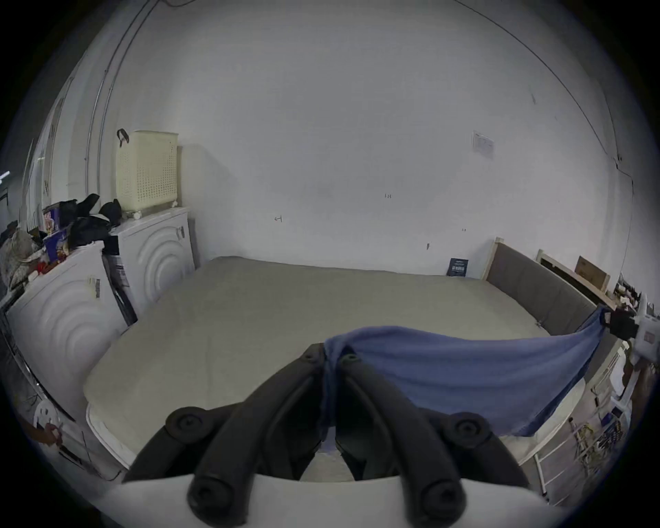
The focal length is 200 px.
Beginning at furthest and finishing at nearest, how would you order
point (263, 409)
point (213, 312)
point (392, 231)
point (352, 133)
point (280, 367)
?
point (392, 231), point (352, 133), point (213, 312), point (280, 367), point (263, 409)

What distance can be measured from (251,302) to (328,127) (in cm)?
100.1

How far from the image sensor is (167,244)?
32.66 inches

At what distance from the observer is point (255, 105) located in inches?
33.62

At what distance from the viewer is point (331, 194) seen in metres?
1.081

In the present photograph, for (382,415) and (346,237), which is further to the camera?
(346,237)

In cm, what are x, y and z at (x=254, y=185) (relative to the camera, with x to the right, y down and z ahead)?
(-45.8, -47.8, 105.6)

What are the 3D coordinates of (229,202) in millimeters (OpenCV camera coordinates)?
(-641, -397, 1091)

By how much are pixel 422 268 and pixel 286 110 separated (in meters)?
1.339

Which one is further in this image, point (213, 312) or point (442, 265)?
point (442, 265)

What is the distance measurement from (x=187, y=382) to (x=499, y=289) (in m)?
1.711

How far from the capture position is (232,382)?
0.425 meters

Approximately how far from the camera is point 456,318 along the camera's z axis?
778mm

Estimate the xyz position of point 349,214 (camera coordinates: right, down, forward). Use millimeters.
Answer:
(110, -299, 1125)

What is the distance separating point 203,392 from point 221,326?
0.267 meters

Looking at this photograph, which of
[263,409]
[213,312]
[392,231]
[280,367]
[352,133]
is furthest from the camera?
[392,231]

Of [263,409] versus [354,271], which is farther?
[354,271]

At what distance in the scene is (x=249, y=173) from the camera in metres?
1.027

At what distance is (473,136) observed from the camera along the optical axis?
0.878 meters

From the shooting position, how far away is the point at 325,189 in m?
1.072

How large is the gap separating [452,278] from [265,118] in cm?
159.3

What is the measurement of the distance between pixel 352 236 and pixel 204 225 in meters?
1.002

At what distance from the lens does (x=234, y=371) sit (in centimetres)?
46.0
